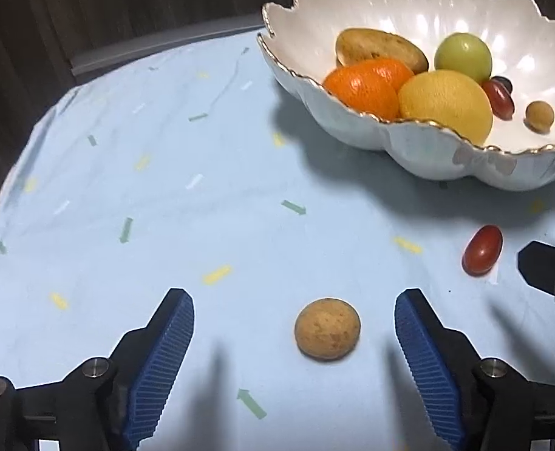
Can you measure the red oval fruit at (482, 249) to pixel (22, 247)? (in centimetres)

26.8

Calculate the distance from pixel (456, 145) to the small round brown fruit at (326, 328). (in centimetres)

9.3

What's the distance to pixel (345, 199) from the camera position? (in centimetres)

20.9

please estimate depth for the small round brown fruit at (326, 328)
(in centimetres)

14.3

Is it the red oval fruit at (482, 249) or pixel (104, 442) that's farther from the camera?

red oval fruit at (482, 249)

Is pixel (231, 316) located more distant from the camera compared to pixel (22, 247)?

No

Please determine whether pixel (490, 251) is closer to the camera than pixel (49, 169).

Yes

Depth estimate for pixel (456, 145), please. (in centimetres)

14.2

